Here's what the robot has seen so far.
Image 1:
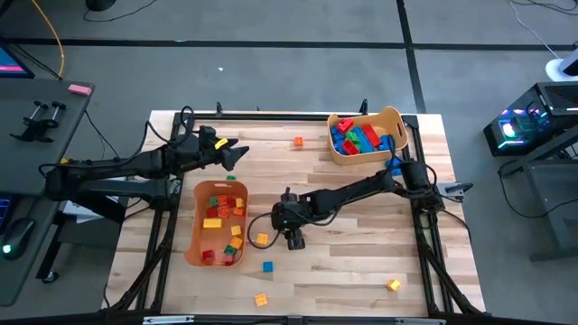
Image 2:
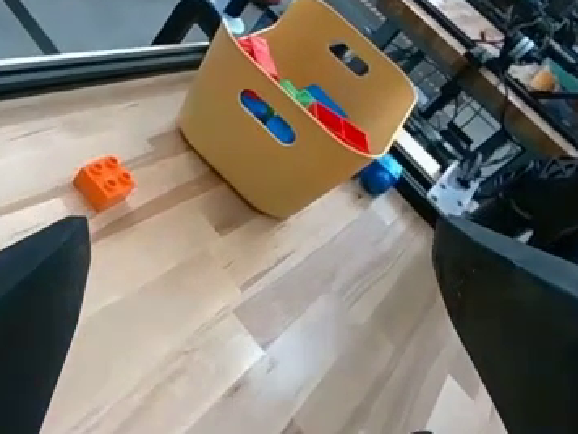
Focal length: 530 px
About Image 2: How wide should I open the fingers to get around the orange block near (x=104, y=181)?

Approximately 0.039 m.

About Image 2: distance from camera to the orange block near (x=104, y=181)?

Approximately 0.388 m.

